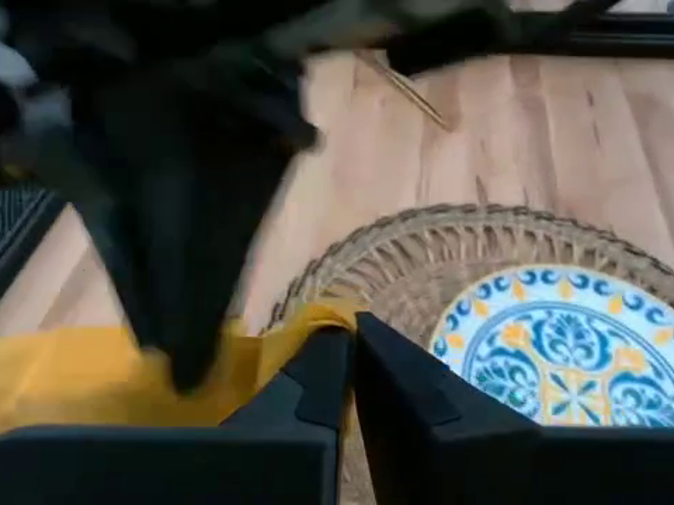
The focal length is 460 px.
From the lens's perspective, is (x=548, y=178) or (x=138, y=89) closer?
(x=138, y=89)

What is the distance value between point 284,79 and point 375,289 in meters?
0.286

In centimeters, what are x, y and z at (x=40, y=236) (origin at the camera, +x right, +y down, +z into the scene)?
(-29.9, -1.6, 43.8)

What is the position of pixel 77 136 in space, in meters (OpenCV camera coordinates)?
(-0.065, -0.029, 0.110)

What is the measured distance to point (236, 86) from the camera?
0.105m

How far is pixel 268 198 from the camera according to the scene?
0.135 metres

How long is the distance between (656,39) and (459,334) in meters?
0.492

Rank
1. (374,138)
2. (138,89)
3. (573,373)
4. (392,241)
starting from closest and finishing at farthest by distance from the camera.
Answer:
(138,89) < (573,373) < (392,241) < (374,138)

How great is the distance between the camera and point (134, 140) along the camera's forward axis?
0.109 metres

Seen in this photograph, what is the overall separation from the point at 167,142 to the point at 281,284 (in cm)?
29.8

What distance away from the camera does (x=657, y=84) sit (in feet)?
1.789

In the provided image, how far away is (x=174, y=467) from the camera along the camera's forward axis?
0.034 metres

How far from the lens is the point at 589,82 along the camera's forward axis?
555 millimetres

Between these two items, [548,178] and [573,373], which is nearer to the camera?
[573,373]

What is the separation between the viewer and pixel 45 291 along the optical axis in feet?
1.321

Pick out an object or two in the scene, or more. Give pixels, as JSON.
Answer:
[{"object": "mustard napkin", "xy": [55, 382]}]

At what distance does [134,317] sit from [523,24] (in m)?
0.649

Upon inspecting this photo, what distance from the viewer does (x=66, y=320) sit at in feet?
1.254
